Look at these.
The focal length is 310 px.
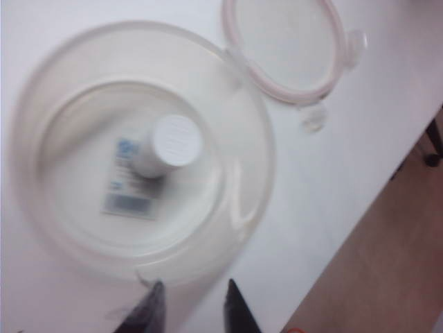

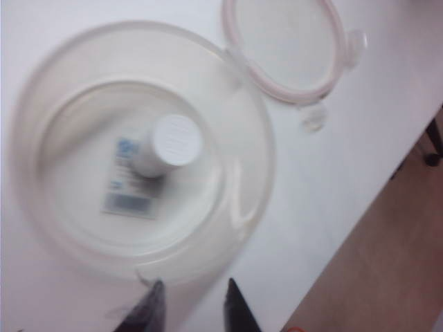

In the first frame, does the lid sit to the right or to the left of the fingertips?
right
